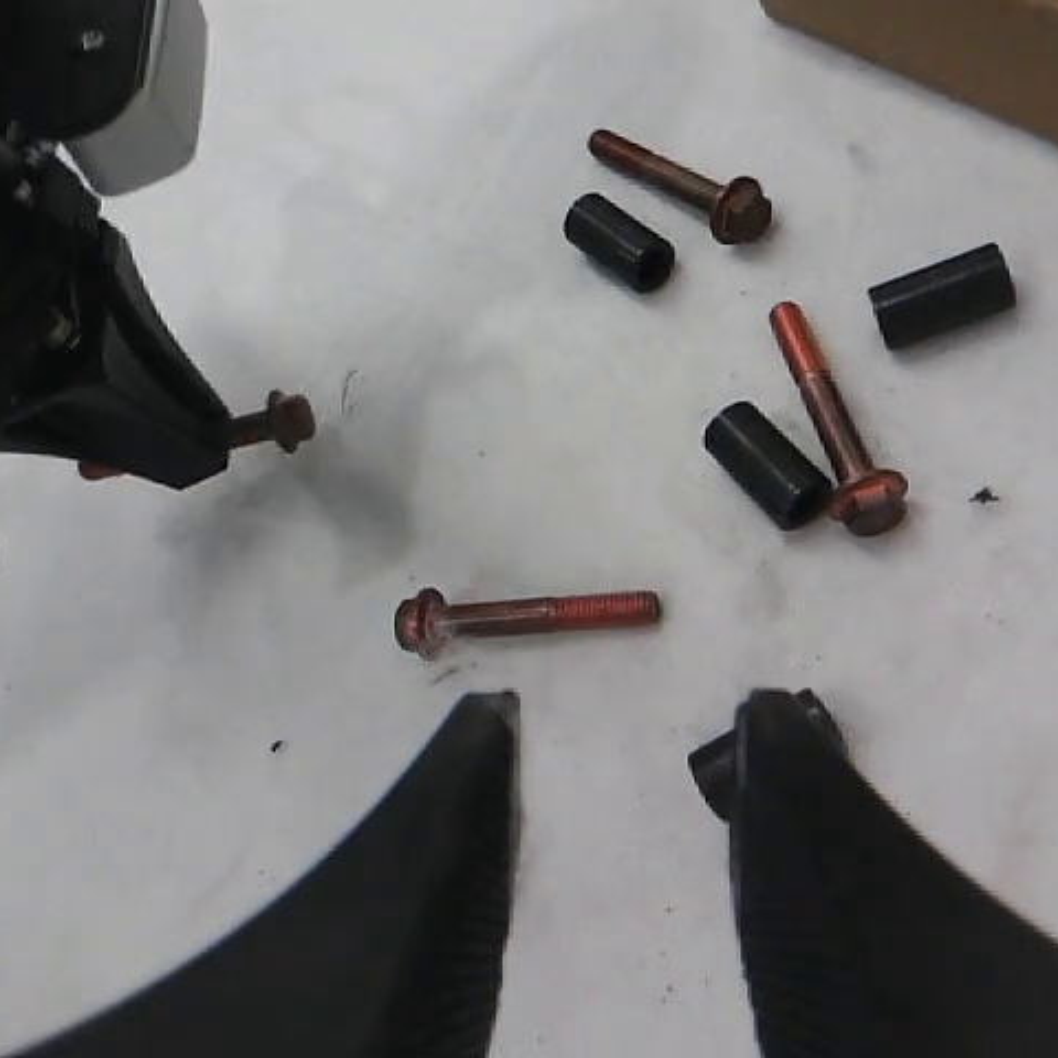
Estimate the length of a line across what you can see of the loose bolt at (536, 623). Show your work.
Real size ≈ 7.4 cm
Edge pixels: (395, 623), (660, 623)
Size in the image = 660 - 395 = 265 px
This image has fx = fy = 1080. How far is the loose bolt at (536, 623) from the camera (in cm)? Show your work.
Depth = focal length * real size / size in the image = 1080 * 7.4 / 265 = 30.2 cm
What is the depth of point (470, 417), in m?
0.339
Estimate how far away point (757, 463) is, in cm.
28.1
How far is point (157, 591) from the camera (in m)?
0.357
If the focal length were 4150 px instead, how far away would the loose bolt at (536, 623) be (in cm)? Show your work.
Depth = focal length * real size / size in the image = 4150 * 7.4 / 265 = 115.9 cm
